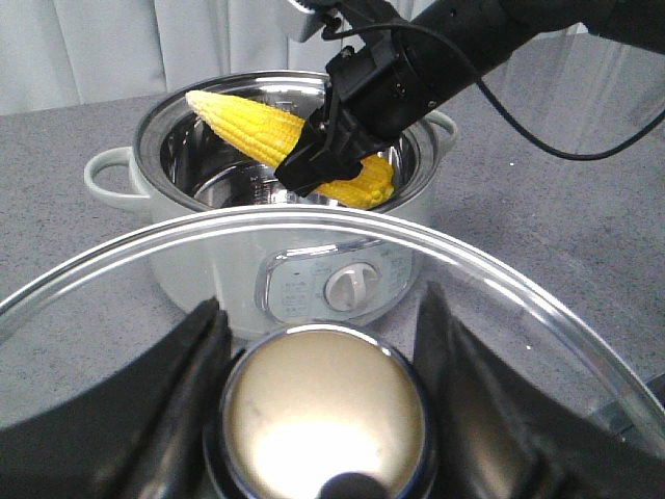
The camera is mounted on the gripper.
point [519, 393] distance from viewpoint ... 8.1 cm
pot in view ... YES
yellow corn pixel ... [255, 128]
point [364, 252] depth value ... 33.5 cm
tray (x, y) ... Not in view
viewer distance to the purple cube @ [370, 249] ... Purple cube not visible
